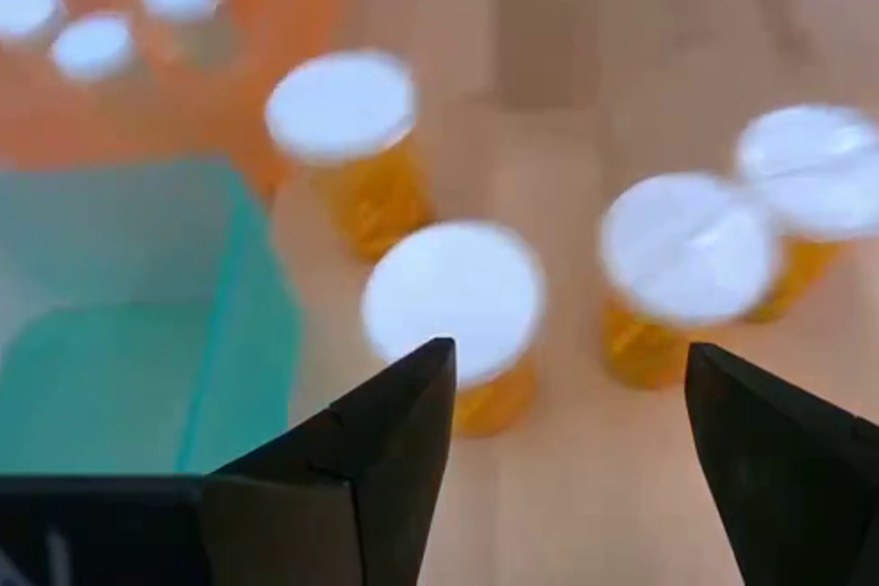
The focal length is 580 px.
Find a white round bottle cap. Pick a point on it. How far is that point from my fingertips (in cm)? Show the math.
Where the fingertips would meet: at (575, 371), depth ≈ 11.0 cm
White round bottle cap: at (454, 284), depth ≈ 14.7 cm
Ahead = object depth - fingertip depth = 14.7 - 11.0 = 3.7 cm
Right of the fingertips ≈ -2.7 cm
Down from the fingertips ≈ -1.5 cm
Straight-line distance = sqrt(ahead^2 + right^2 + down^2) = sqrt(3.7^2 + (-2.7)^2 + (-1.5)^2) = 4.8 cm
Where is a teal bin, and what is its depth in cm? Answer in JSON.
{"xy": [125, 320], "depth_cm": 21.8}
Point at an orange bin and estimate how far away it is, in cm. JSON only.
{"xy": [22, 115], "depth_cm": 19.8}
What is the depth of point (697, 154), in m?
0.25
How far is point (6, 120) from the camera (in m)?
0.20
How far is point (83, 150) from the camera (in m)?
0.21
